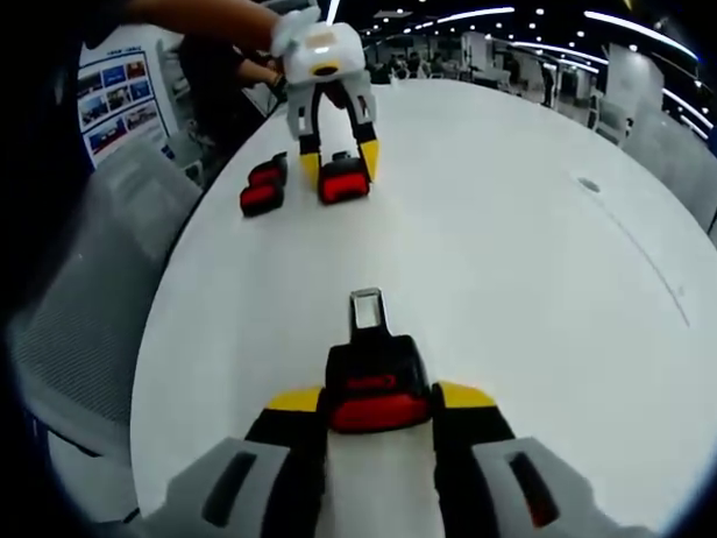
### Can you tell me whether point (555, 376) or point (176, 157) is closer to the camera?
Point (555, 376), it seems.

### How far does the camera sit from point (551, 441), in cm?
It's about 8 cm away.

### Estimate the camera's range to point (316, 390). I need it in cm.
10 cm.

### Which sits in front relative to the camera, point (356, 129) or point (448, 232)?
Point (448, 232) is closest.

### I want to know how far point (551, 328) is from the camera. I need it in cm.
Close to 13 cm.

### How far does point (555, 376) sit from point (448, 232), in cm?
About 14 cm apart.

